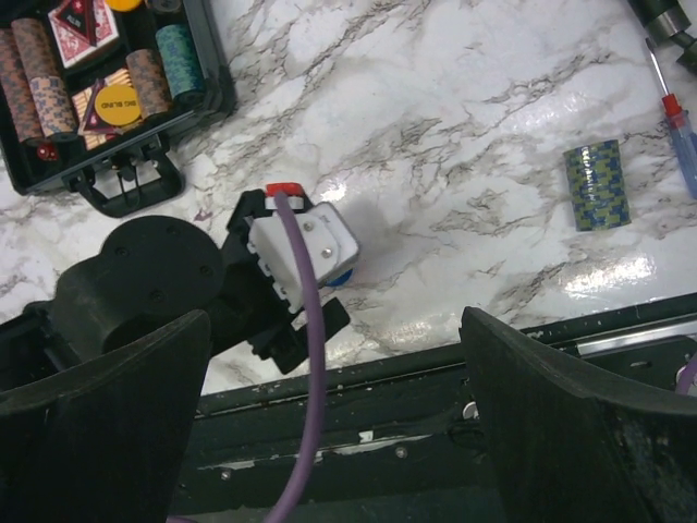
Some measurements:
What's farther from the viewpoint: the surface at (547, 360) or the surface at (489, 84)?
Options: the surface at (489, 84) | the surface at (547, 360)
the surface at (489, 84)
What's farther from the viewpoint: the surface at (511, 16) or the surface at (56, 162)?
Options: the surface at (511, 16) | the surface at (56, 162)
the surface at (56, 162)
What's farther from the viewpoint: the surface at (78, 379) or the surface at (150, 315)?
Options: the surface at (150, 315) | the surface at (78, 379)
the surface at (150, 315)
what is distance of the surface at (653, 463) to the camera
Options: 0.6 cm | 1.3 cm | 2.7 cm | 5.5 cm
5.5 cm
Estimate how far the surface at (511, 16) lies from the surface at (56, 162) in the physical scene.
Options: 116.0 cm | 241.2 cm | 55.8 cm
55.8 cm
